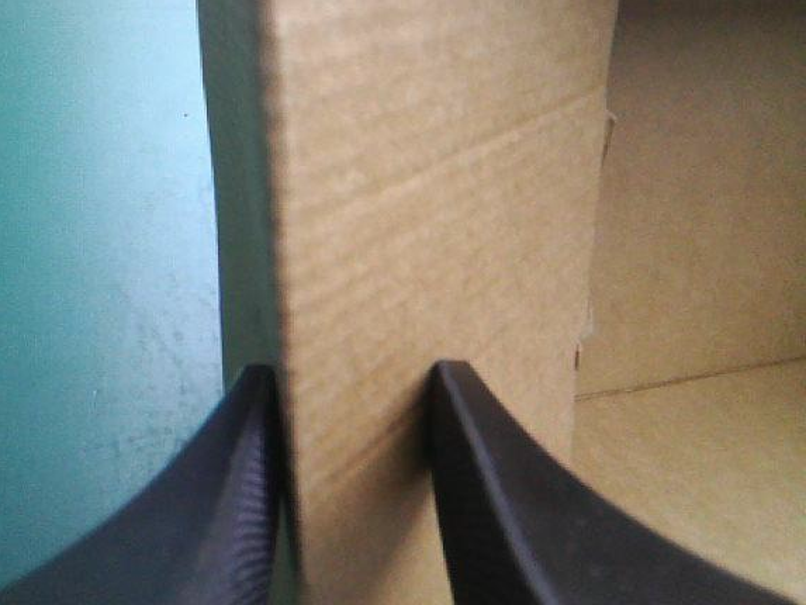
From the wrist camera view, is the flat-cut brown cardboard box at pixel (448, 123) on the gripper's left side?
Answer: no
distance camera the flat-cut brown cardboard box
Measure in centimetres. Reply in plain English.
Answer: The depth is 10.6cm.
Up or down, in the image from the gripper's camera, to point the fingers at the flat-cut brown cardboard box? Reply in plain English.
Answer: Shift up.
